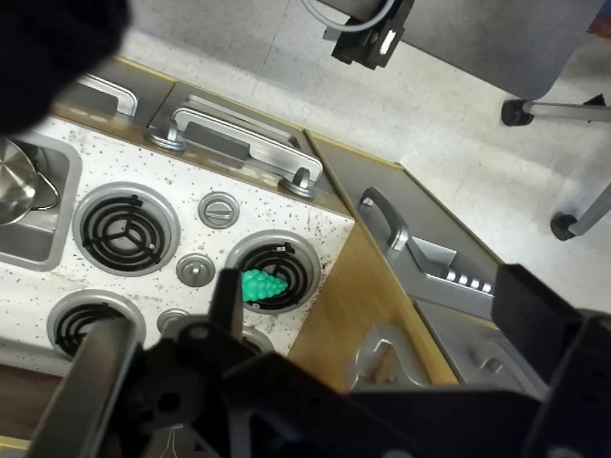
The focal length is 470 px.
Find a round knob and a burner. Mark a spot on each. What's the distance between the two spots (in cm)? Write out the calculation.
Round knob: at (195, 266), depth: about 63.3 cm
Burner: at (126, 224), depth: about 59.5 cm
Offset in the image plane: about 9.7 cm
Depth offset = 63.3 - 59.5 = 3.8 cm
Distance = sqrt(offset in the image plane^2 + depth offset^2) = sqrt(9.7^2 + 3.8^2) = 10.4 cm
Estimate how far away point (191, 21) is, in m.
1.02
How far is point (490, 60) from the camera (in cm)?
42.0
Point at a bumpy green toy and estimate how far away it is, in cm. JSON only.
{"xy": [262, 287], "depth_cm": 62.9}
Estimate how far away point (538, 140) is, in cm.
121.1
